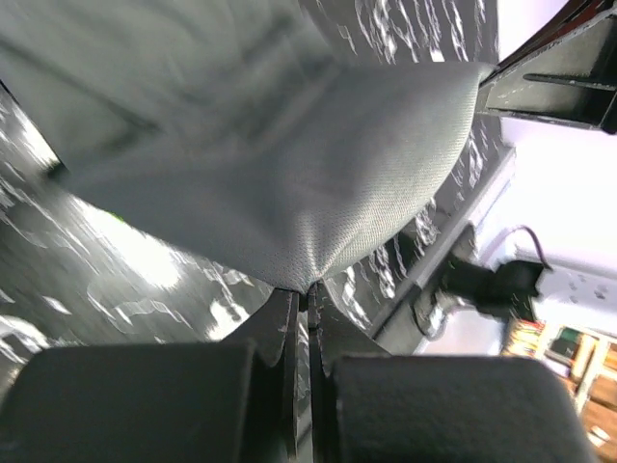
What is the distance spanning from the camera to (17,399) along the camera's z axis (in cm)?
3.1

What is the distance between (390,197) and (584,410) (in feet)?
14.34

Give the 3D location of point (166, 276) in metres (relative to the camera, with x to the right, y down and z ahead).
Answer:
(-0.104, 0.030, 0.272)

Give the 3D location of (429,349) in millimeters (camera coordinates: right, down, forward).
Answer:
(209, 200, 655)

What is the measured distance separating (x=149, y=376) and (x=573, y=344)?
4567 millimetres

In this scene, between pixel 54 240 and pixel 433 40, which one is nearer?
pixel 54 240

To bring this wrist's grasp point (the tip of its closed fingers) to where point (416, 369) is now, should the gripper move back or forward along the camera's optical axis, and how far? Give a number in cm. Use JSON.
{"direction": "back", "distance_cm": 11.7}

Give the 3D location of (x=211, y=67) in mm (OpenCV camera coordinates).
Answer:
(-68, -116, 259)

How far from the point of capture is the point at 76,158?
0.704 ft

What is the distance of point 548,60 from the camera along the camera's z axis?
0.712ft

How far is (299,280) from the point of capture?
12.4cm

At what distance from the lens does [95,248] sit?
23.3 centimetres

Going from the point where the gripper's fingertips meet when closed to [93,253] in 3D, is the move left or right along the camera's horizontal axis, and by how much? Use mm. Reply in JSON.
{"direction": "left", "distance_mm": 133}

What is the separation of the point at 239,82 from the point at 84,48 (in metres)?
0.10

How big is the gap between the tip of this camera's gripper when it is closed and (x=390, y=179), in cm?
5.9

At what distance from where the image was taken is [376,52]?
14.78 inches

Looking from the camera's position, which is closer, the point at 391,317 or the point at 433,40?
the point at 433,40

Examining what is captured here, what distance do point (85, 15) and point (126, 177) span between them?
0.09 meters

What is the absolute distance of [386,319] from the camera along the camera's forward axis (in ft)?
1.72

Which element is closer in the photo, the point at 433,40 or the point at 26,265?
the point at 26,265

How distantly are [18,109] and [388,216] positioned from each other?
0.636ft

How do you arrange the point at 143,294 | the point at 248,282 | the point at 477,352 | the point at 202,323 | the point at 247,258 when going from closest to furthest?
the point at 247,258 → the point at 143,294 → the point at 202,323 → the point at 248,282 → the point at 477,352

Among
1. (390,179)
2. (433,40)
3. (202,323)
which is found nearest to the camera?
(390,179)

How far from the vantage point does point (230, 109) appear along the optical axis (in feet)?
0.91

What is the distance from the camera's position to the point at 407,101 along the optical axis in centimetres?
19.3

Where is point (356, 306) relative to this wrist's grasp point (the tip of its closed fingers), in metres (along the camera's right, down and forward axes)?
(0.059, 0.068, 0.311)
